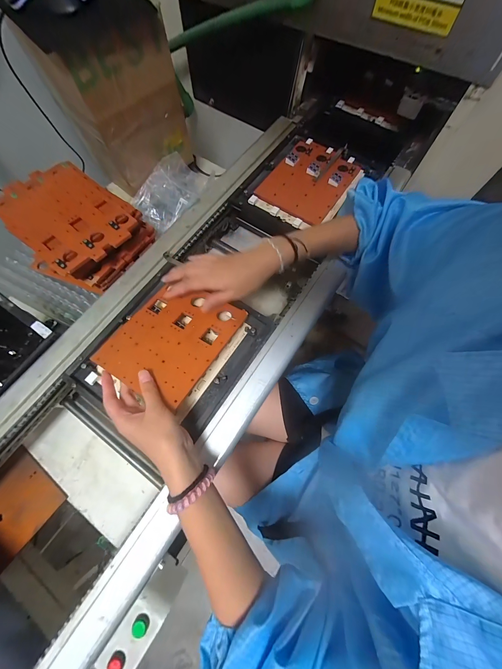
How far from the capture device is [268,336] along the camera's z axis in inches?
16.54

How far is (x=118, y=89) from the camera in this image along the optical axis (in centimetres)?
44.0

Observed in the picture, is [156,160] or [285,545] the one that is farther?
[156,160]

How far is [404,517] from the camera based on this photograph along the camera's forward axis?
9.56 inches

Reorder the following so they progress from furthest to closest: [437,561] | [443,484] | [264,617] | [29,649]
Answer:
[29,649] > [264,617] > [443,484] > [437,561]

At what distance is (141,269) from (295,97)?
0.590m

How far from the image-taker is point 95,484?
0.443 meters

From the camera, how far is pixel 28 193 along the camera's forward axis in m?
0.442

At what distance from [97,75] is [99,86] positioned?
0.015 m

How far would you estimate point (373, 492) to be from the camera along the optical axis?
0.947ft

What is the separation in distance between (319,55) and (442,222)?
53.3cm

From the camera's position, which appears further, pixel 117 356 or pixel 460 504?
pixel 117 356

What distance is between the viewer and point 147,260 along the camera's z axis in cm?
46.5

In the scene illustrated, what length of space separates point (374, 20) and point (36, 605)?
112.9cm

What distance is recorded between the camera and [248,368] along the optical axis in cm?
39.8

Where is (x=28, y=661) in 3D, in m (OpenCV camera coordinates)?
(-0.333, 0.489, 0.373)

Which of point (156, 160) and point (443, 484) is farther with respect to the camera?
point (156, 160)

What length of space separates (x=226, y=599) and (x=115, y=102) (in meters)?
0.744

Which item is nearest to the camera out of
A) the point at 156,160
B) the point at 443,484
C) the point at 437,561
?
the point at 437,561

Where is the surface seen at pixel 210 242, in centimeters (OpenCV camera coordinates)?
(-9.4, -21.3, 58.0)

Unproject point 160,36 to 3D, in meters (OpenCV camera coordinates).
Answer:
(-0.150, -0.495, 0.415)

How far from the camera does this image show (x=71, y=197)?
446 millimetres

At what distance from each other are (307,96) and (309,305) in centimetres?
58.7
